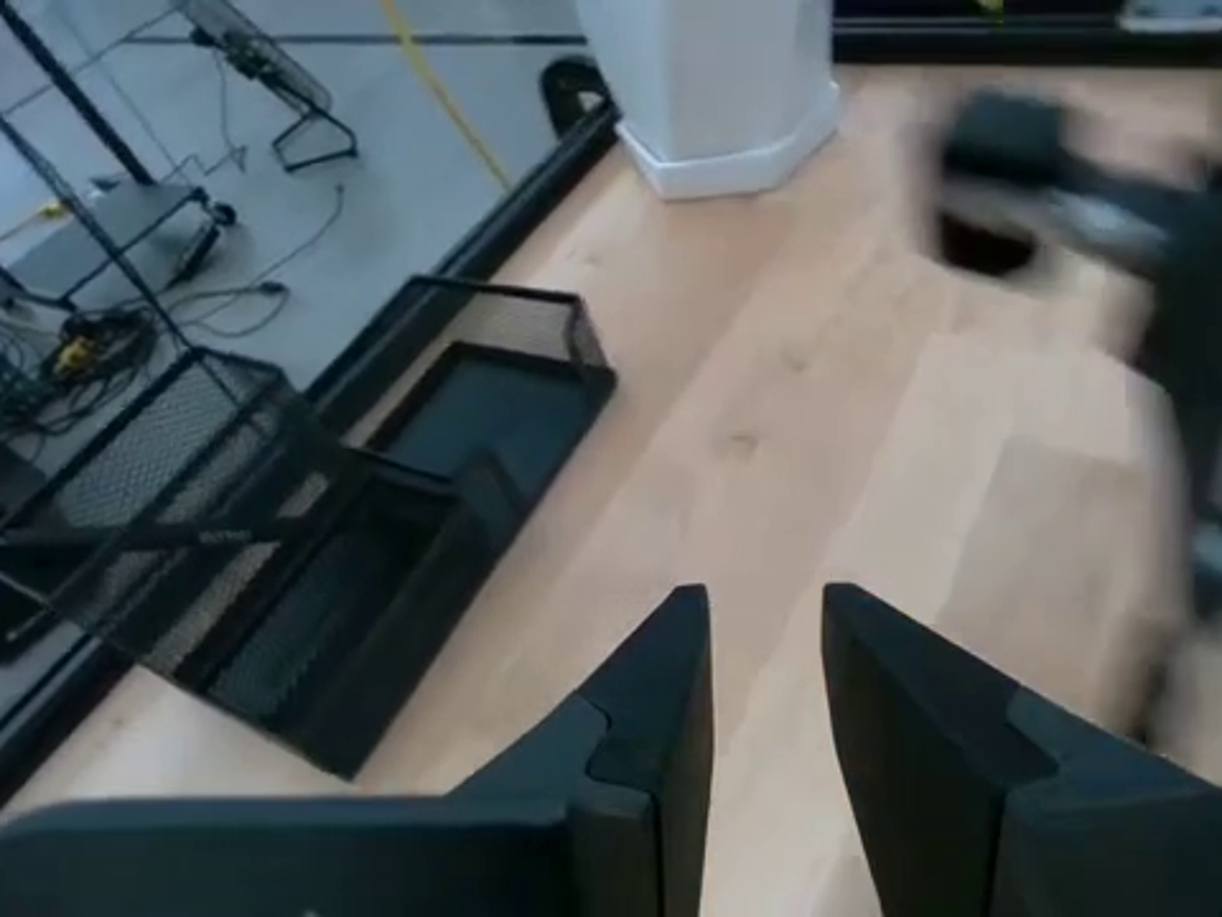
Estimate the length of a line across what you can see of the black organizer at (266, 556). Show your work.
True span ≈ 13.9 cm
Edges: (177, 362), (487, 572)
Span in the image = √((487 - 177)² + (572 - 362)²) = 374 px
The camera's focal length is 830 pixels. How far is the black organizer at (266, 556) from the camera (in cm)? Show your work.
Distance from the camera = focal length × true span / span in the image = 830 × 13.9 / 374 = 30.8 cm
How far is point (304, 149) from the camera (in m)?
2.785
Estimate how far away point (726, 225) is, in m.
0.454
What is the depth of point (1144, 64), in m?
0.450
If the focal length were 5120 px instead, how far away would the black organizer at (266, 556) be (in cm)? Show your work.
Distance from the camera = focal length × true span / span in the image = 5120 × 13.9 / 374 = 190.3 cm
